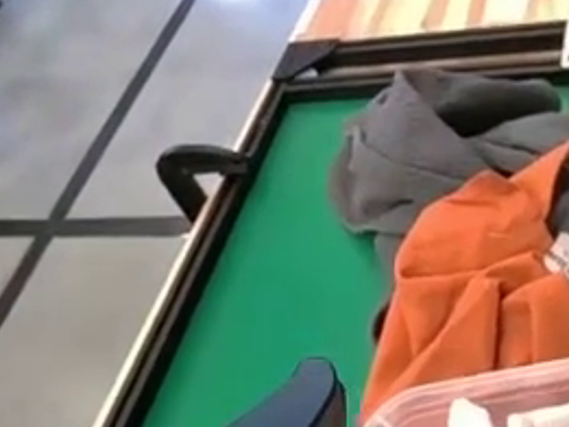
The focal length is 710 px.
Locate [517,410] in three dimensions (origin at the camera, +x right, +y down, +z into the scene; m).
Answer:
(0.100, 0.084, 0.285)

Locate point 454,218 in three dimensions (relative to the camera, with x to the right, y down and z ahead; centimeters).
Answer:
(10.0, 0.3, 40.6)

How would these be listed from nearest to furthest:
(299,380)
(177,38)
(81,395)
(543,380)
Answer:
(299,380), (543,380), (81,395), (177,38)

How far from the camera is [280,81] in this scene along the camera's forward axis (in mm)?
755

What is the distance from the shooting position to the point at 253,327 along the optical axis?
56.2 centimetres

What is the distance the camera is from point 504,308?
365 mm

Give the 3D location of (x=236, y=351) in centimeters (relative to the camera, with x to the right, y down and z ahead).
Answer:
(-3.5, 10.8, 55.4)

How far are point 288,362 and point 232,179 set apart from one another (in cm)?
21.6

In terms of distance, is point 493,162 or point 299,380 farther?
point 493,162

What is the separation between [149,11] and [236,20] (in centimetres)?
47.3

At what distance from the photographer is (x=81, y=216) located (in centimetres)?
223.1

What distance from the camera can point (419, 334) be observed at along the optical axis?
15.30 inches

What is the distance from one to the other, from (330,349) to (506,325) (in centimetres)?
18.3

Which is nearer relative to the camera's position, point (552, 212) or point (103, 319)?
point (552, 212)

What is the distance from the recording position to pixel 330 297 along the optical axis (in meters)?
0.55

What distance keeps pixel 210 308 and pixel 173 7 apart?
2518 mm

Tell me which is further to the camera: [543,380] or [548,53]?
[548,53]

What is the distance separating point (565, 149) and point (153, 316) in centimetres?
35.7

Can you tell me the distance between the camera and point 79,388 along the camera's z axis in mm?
1773

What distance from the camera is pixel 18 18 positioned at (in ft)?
11.06

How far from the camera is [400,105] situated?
0.47m

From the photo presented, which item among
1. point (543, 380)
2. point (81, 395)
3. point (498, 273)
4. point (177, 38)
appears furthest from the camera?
point (177, 38)

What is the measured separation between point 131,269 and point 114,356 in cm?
27.8
